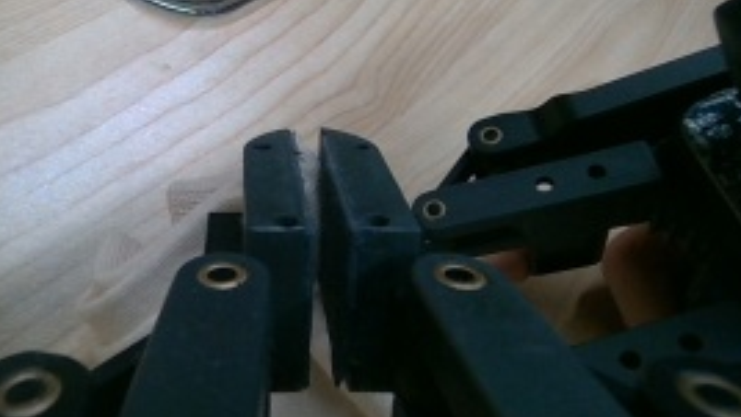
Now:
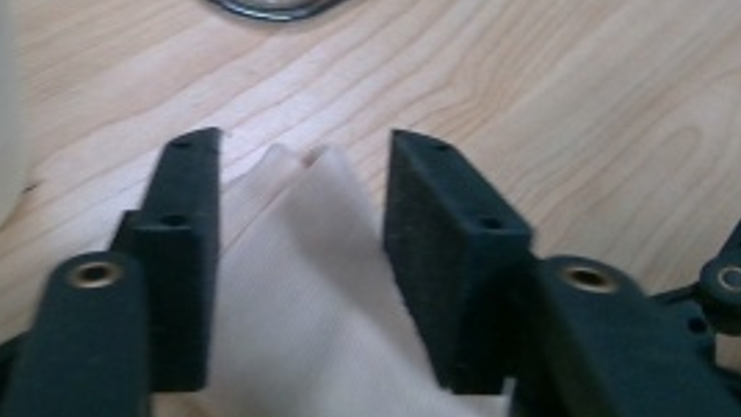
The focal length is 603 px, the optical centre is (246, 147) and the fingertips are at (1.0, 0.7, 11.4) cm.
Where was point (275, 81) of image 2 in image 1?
[189, 76]
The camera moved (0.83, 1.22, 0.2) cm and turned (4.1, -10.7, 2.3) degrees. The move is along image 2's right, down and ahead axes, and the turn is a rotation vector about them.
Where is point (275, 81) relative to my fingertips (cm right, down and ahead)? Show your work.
Same point in image 1: (189, 76)
Lens distortion: small
Corrected for the turn = (189, 76) rotated by (-4.1, 10.7, -2.3) degrees = (300, 120)
Disparity in y = 120 − 81 = 39 px
Pixels from centre = 120 − 147 = -27 px
Depth = (focal length × move down − pixels from centre × move ahead) ÷ disparity = (603 × 1.22 − (-27) × 0.2) ÷ 39 = (735.66 − (-5.4)) ÷ 39 = 741.06 ÷ 39 = 19.0 cm
Right of the camera = (x − centre x) × depth ÷ focal length = (275 − 246) × 19.0 ÷ 603 = 0.9 cm
Down from the camera = (y − centre y) × depth ÷ focal length = (81 − 147) × 19.0 ÷ 603 = -2.1 cm
From the fingertips = (right, down, depth) − fingertips = (0.9, -2.1, 19.0) − (1.0, 0.7, 11.4) = (-0.1, -2.8, 7.6) cm
Between the fingers? no
